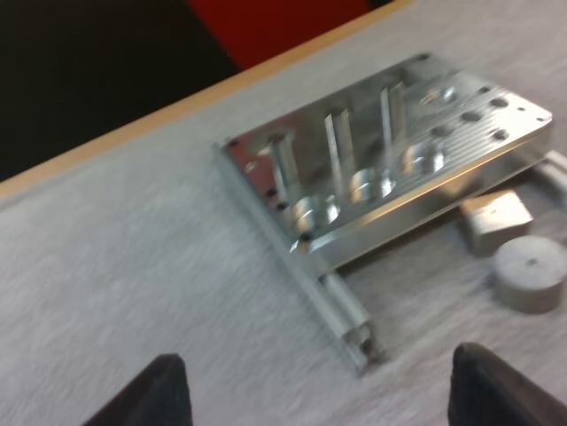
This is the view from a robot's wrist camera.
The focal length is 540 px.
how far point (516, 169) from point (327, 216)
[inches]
6.7 in
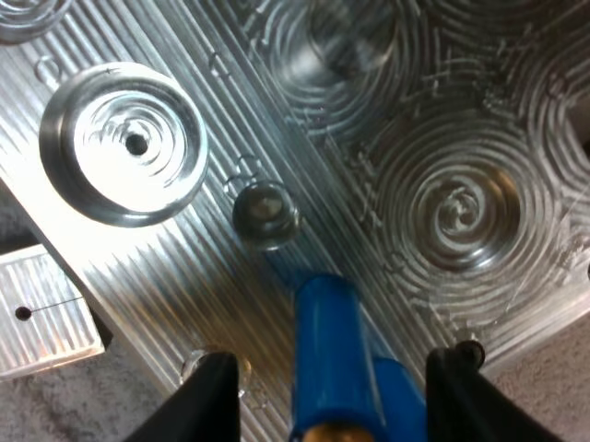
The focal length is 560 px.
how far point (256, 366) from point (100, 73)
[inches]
3.4 in
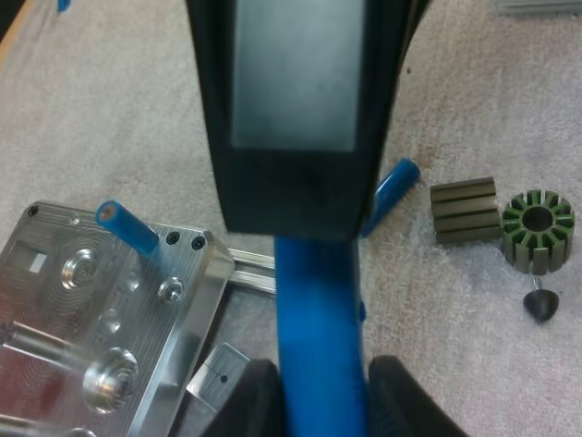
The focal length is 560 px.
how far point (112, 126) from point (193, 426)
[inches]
12.3 in
